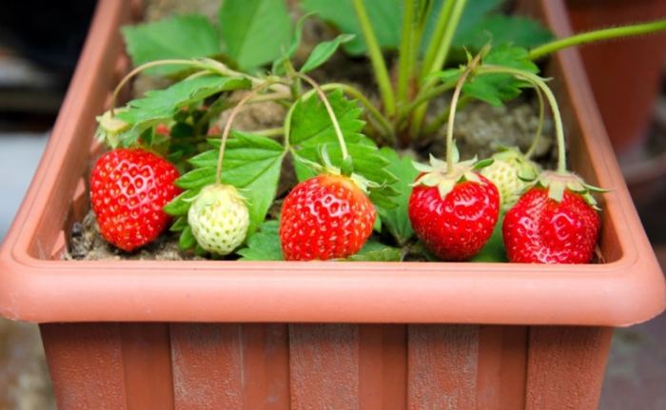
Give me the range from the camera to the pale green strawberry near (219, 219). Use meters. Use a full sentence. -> Looking through the camera, the pale green strawberry near (219, 219) is about 0.528 meters away.
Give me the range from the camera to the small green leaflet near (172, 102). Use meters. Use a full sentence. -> Looking through the camera, the small green leaflet near (172, 102) is about 0.542 meters away.
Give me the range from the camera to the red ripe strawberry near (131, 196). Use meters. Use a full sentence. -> Looking through the camera, the red ripe strawberry near (131, 196) is about 0.548 meters away.
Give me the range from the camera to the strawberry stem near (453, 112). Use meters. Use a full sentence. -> Looking through the camera, the strawberry stem near (453, 112) is about 0.528 meters away.
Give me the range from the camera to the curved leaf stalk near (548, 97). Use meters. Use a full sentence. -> Looking through the camera, the curved leaf stalk near (548, 97) is about 0.539 meters away.
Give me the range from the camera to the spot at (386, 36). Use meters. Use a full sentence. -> Looking through the camera, the spot at (386, 36) is about 0.665 meters away.
